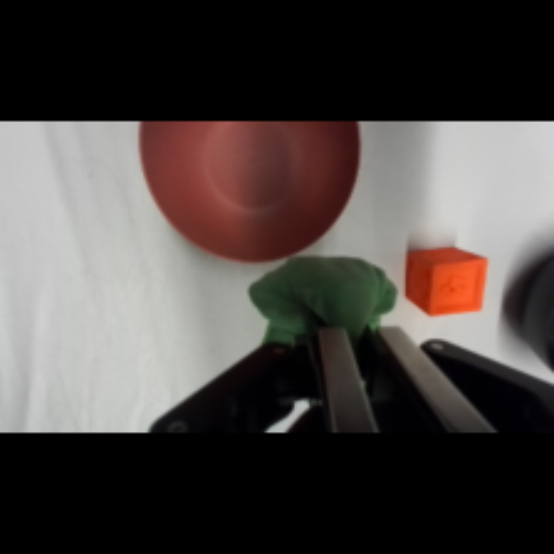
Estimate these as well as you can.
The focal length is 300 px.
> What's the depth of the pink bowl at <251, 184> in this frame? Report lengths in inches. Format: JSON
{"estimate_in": 11.7}
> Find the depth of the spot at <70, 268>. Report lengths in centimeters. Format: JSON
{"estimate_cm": 31.2}
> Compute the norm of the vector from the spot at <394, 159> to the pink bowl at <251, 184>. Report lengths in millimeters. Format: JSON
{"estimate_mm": 148}
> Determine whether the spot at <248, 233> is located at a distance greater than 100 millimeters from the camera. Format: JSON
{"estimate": true}
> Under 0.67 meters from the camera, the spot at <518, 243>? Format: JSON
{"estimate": true}
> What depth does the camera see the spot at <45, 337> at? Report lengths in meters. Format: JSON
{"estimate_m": 0.333}
